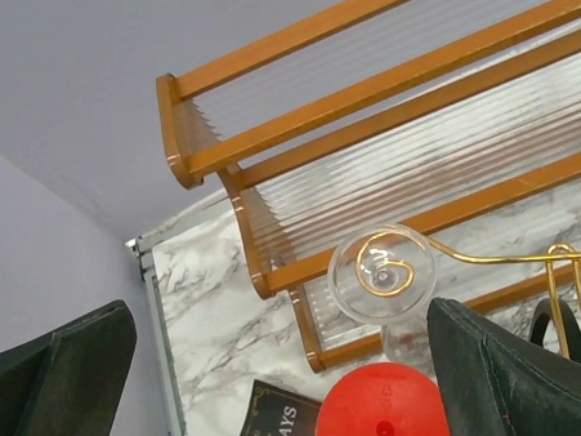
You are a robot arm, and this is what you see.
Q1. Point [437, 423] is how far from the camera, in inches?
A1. ~10.1in

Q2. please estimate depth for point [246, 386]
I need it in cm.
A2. ~58.4cm

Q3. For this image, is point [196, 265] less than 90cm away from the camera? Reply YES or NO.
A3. YES

